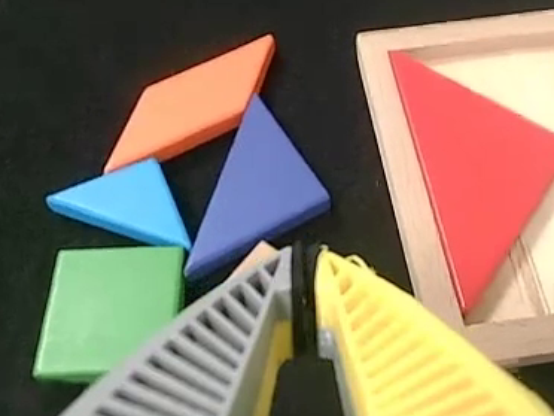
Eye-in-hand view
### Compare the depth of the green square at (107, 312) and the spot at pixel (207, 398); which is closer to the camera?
the spot at pixel (207, 398)

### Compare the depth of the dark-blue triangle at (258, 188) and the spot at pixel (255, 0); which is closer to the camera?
the dark-blue triangle at (258, 188)

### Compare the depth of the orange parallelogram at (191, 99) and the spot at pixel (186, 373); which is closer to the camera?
the spot at pixel (186, 373)

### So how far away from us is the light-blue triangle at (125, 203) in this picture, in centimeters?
19.7 centimeters

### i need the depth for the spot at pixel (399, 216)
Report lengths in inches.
7.6 inches

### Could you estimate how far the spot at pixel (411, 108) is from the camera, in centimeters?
20.8 centimeters

